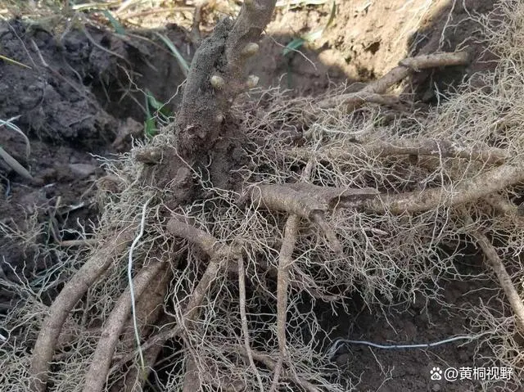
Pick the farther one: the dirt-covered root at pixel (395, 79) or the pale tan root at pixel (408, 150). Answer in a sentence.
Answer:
For the dirt-covered root at pixel (395, 79) versus the pale tan root at pixel (408, 150), the deeper object is the dirt-covered root.
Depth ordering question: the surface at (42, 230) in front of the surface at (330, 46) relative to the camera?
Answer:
yes
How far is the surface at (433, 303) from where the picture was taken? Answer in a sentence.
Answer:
The depth of the surface at (433, 303) is 88.7 cm.
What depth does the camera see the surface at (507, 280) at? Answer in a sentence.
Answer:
The surface at (507, 280) has a depth from the camera of 84.6 cm.
